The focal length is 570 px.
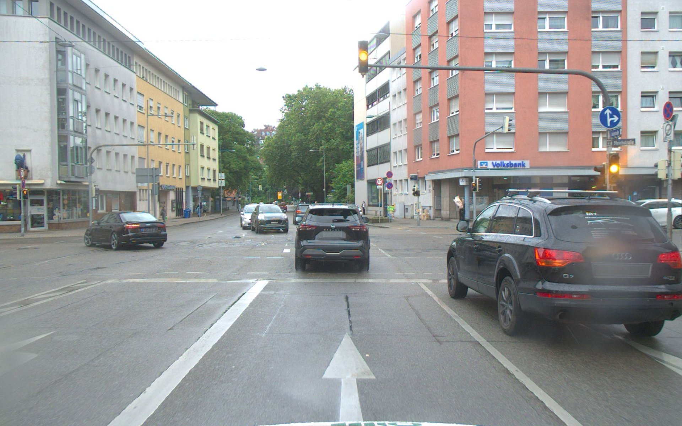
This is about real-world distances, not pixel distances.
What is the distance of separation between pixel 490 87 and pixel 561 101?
5.38 metres

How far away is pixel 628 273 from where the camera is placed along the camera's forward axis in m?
6.10

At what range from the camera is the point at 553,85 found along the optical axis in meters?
41.4

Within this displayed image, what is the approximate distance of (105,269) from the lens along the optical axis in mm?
14475

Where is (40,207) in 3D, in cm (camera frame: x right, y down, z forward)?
(-2049, -12, 3836)

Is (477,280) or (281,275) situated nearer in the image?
(477,280)

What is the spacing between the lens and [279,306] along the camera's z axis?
9.06m

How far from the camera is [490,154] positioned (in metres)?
41.6

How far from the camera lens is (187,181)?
71601 mm

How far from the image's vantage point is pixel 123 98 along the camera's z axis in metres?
50.5

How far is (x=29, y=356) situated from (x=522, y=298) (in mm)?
5481

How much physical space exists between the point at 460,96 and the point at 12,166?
1196 inches

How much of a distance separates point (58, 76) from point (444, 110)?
27.5 meters

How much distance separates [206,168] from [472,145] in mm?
45967

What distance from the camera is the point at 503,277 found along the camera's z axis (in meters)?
7.59

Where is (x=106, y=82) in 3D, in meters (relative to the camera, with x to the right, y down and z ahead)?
(-19.61, -9.91, 46.85)

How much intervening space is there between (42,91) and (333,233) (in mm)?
31631

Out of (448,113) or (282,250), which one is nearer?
(282,250)

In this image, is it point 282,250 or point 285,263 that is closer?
point 285,263

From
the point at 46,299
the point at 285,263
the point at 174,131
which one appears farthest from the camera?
the point at 174,131

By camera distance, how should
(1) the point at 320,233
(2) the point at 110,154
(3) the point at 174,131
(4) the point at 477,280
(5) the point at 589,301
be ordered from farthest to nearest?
1. (3) the point at 174,131
2. (2) the point at 110,154
3. (1) the point at 320,233
4. (4) the point at 477,280
5. (5) the point at 589,301

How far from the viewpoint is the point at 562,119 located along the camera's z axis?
137ft

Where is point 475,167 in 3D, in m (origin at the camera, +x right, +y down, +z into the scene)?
(9.38, -2.93, 41.61)
